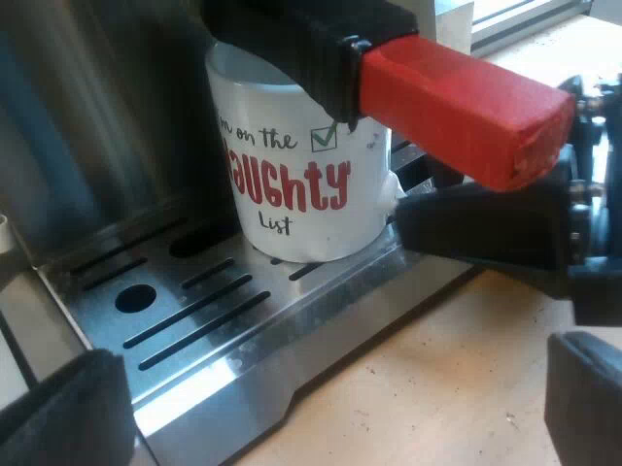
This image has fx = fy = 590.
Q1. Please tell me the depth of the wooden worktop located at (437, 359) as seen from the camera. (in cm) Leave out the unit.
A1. 30.6

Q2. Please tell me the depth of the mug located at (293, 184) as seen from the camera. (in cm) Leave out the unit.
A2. 25.4

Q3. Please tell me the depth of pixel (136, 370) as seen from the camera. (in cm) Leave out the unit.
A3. 24.5

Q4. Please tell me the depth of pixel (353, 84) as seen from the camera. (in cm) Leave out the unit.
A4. 14.2

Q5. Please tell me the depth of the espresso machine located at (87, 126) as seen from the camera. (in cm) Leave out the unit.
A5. 28.3

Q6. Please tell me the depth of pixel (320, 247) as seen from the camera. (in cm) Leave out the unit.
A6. 28.1

